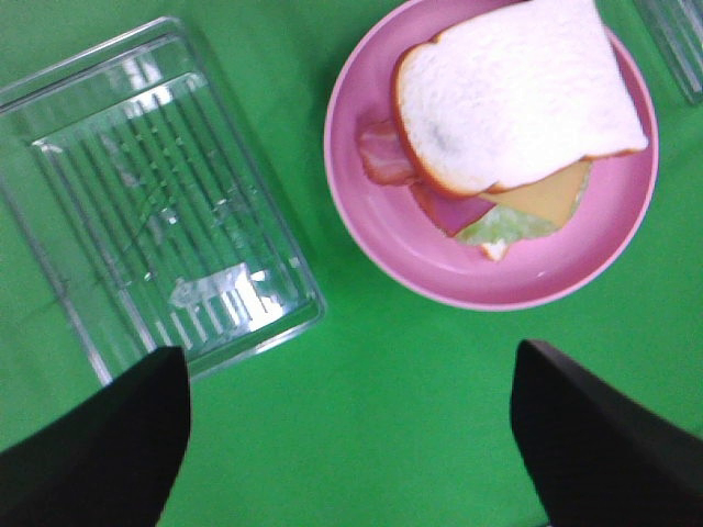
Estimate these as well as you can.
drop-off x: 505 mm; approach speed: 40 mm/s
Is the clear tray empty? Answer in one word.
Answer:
Yes
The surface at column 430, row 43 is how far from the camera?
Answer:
~0.307 m
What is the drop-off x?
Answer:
505 mm
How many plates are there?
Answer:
There is one plate.
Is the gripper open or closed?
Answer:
The gripper is open.
